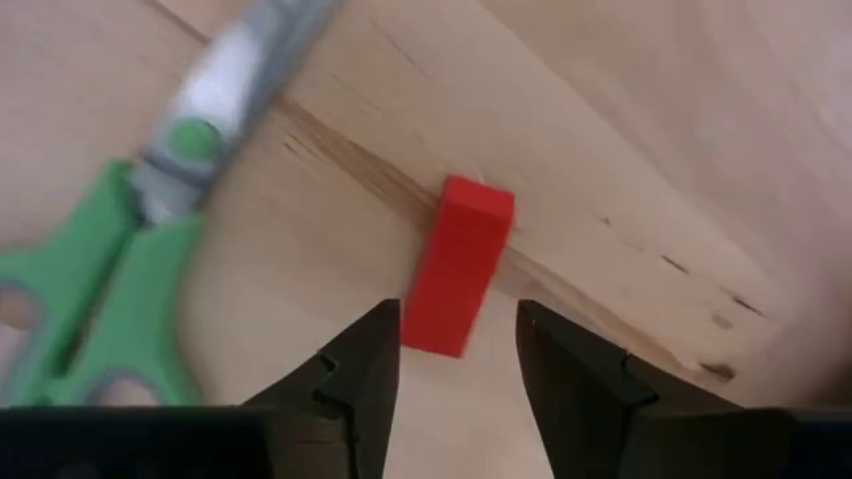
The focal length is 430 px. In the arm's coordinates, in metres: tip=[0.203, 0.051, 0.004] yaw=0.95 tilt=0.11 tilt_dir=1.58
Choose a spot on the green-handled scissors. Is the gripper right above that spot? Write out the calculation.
Green-handled scissors: at (123, 244)
Spot straight below the gripper: (460, 306)
Offset right in the picture ≈ -0.081 m
Offset up in the picture ≈ 0.019 m
Picture right, in the arm's axes = (cos(yaw), sin(yaw)) = (cos(0.95), sin(0.95)) = (0.582, 0.813)
Picture up, in the arm's axes = (-sin(yaw), cos(yaw)) = (-0.813, 0.582)
Move = offset right × picture right + offset up × picture up = -0.081 × (0.582, 0.813) + 0.019 × (-0.813, 0.582) = (-0.063, -0.055) m
New position = tip + move = (0.203, 0.051) + (-0.063, -0.055) = (0.140, -0.004) m
Length of the move = √((-0.063)² + (-0.055)²) = 0.084 m
Lined up (within 0.02 m)? 0.084 ≥ 0.02, so no
